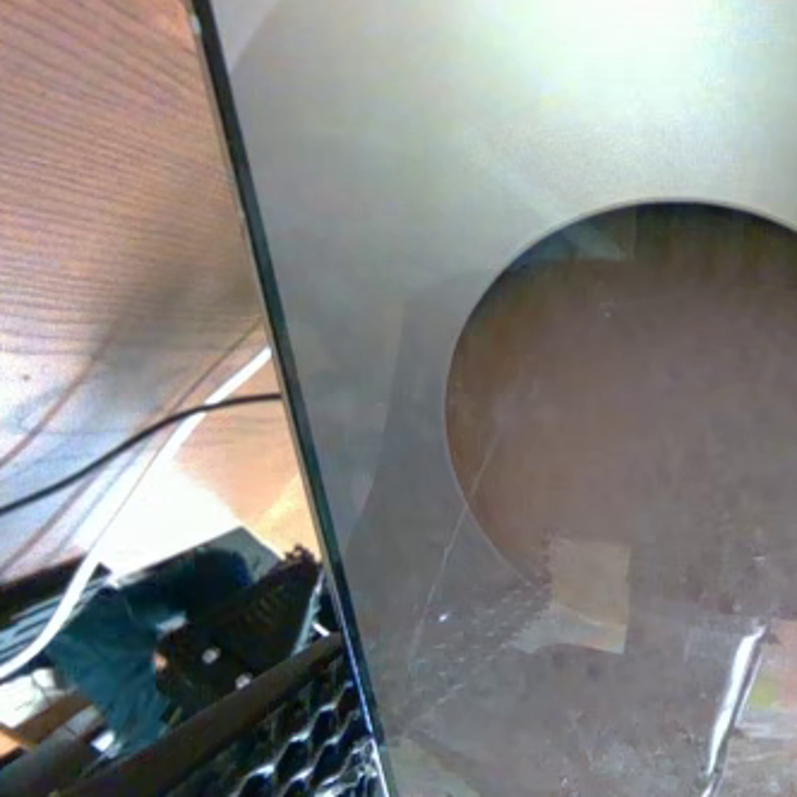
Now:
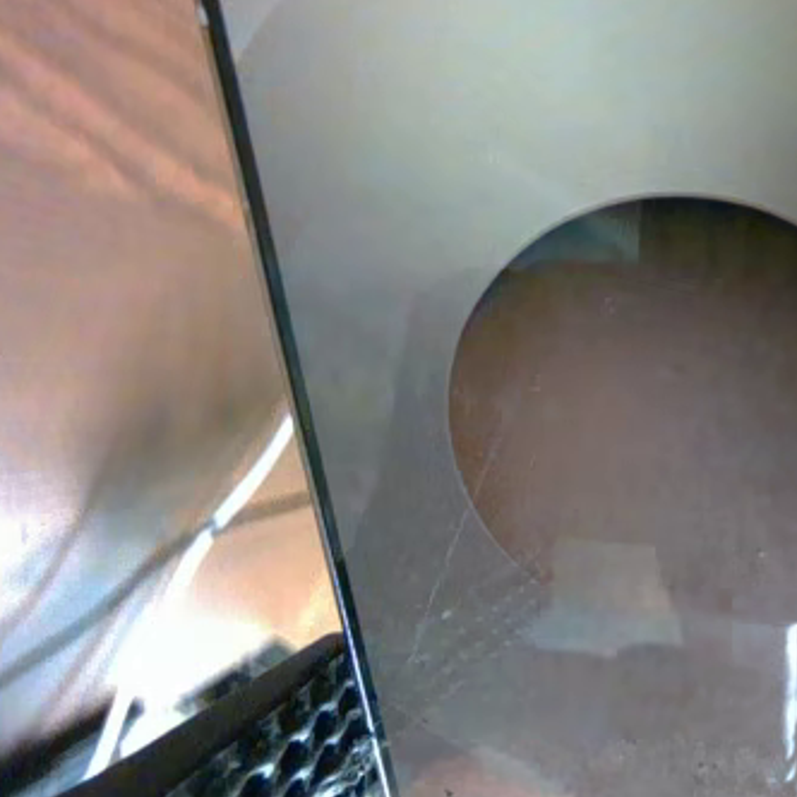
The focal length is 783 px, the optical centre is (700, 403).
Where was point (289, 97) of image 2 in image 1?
moved
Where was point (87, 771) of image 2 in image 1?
[41, 625]
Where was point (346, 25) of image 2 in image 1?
moved
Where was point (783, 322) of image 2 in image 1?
moved
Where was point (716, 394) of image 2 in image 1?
moved
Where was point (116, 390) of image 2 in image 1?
[143, 245]
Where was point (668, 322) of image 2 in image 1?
moved
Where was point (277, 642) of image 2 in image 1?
[244, 532]
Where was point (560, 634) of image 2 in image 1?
moved
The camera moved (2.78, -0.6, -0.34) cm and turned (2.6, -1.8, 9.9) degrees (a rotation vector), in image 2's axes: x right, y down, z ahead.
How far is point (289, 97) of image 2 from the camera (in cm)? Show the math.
Same point in image 1: it moved, so can't triangulate
Estimated depth: about 7.0 cm
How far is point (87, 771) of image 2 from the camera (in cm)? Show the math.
Same point in image 1: (41, 625)
Lens distortion: too large to triangulate
Estimated depth: about 61.2 cm
